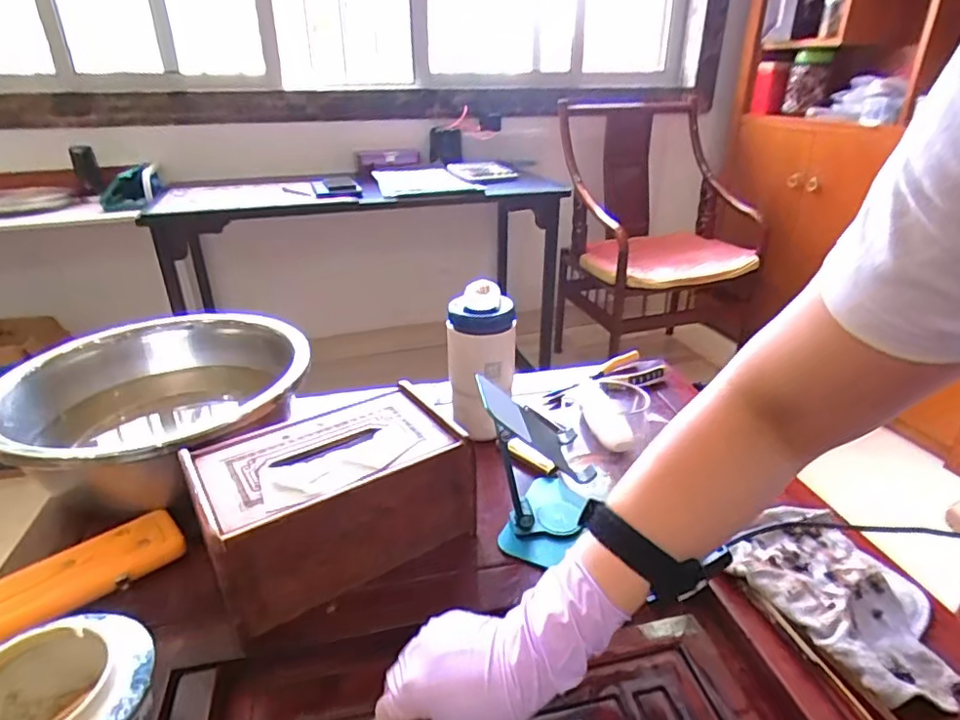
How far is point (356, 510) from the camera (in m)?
0.47
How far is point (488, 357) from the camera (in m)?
0.64
